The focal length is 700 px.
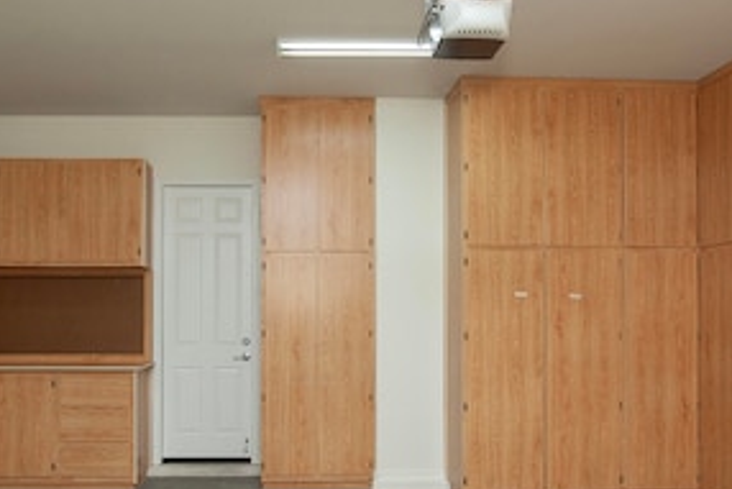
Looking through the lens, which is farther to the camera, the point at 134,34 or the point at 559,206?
the point at 559,206

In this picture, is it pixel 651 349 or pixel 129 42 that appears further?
pixel 651 349

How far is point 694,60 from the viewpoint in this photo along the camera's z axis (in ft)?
16.6

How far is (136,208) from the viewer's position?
578cm

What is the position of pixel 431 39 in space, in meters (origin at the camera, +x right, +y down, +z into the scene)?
(0.27, -0.87, 3.13)

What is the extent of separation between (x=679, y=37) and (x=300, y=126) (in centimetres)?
273

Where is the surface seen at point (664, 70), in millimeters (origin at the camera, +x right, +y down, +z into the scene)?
(2114, -1226, 5270)

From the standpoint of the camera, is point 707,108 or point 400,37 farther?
point 707,108

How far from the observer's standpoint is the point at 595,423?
5.21m

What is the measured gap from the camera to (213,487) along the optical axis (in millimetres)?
5506

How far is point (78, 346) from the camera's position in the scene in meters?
6.02

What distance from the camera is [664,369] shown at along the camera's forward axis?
17.4ft

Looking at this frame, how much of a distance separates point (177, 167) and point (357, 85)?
1.88 meters

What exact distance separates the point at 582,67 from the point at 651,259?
1.51 m

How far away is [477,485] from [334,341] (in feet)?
5.00

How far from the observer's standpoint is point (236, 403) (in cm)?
617

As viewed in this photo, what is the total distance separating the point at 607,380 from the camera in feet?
17.3

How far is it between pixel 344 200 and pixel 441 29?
290 centimetres

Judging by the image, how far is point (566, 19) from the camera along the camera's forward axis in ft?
14.1

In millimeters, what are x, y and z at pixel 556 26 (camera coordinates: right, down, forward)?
(1130, -1292, 4410)

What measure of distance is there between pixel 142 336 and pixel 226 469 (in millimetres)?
1384
